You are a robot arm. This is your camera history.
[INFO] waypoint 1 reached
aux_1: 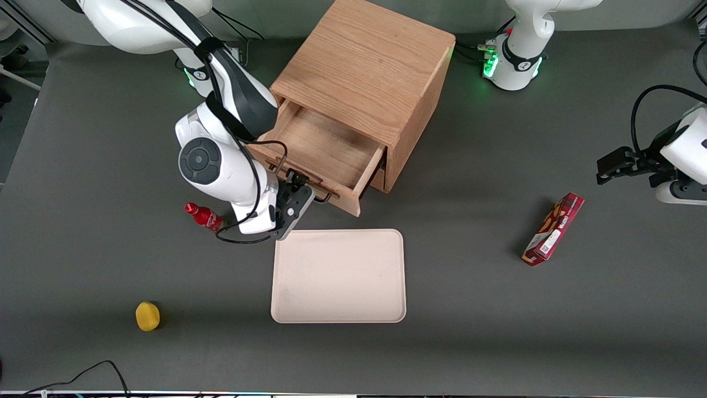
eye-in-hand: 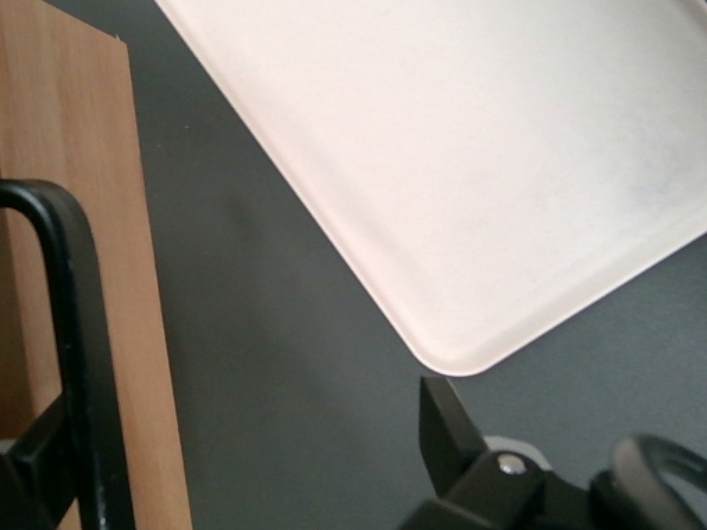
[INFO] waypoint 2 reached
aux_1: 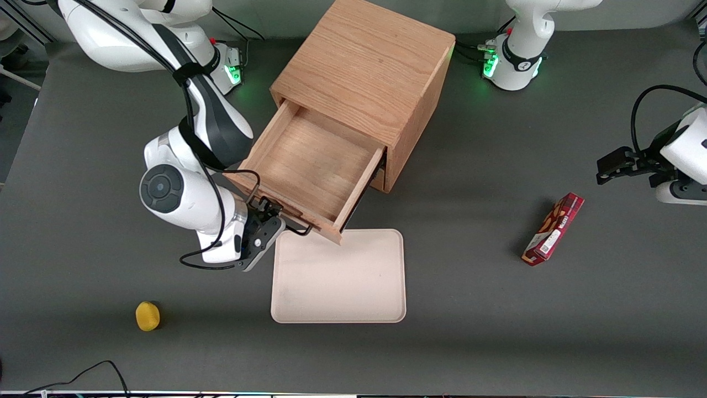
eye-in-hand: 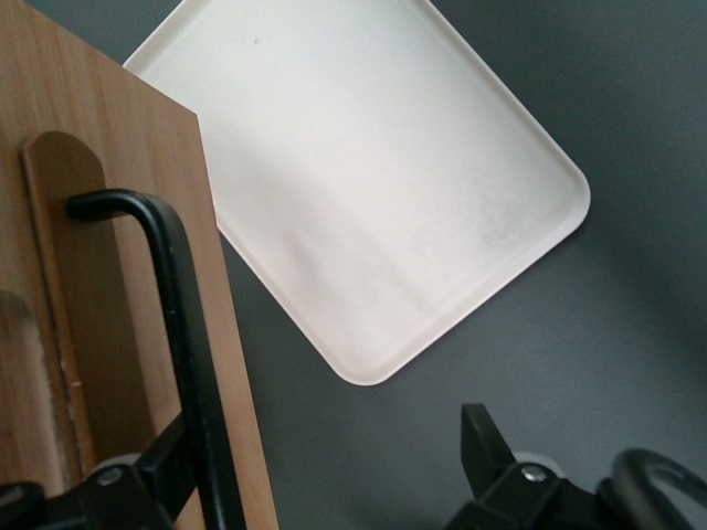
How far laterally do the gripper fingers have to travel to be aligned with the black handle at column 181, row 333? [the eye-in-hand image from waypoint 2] That's 42 millimetres to the left.
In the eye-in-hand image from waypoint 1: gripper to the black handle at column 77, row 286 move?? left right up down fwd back To get to the black handle at column 77, row 286: 39 millimetres to the left, 37 millimetres up and 27 millimetres back.
